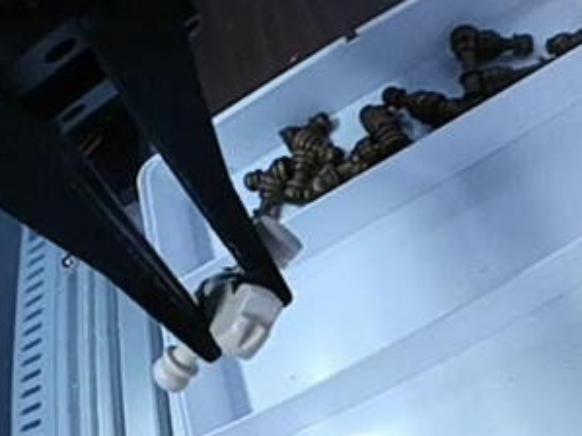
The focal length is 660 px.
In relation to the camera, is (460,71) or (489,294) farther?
(460,71)

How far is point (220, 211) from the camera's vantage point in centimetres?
14.0

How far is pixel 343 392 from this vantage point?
0.26 m

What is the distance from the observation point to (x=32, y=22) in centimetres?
12.1

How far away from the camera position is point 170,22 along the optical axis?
5.05 inches

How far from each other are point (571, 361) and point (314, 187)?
0.15 meters

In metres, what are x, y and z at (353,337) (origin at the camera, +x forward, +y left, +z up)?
(0.282, -0.027, -0.052)

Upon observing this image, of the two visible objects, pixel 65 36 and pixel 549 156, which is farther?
pixel 549 156

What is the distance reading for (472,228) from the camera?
0.920 feet

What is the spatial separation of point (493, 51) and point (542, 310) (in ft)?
0.46

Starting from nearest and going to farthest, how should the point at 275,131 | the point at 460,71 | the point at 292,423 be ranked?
1. the point at 292,423
2. the point at 460,71
3. the point at 275,131

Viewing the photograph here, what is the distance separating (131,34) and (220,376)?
7.82 inches

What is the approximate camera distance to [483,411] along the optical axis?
237 mm

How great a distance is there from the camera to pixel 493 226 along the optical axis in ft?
0.90

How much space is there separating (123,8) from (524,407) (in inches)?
7.66

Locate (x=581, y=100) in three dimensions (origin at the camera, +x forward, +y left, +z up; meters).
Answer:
(0.283, -0.135, 0.054)

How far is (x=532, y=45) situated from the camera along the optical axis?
0.31m

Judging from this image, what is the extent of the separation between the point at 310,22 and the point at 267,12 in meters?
0.04

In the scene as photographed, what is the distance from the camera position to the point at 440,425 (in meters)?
0.24

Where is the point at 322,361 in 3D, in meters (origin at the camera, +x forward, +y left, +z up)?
(0.285, -0.013, -0.063)

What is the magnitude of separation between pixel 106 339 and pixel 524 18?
0.944ft

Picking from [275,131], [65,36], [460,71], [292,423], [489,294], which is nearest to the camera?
[65,36]

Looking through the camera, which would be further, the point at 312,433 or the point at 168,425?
the point at 168,425
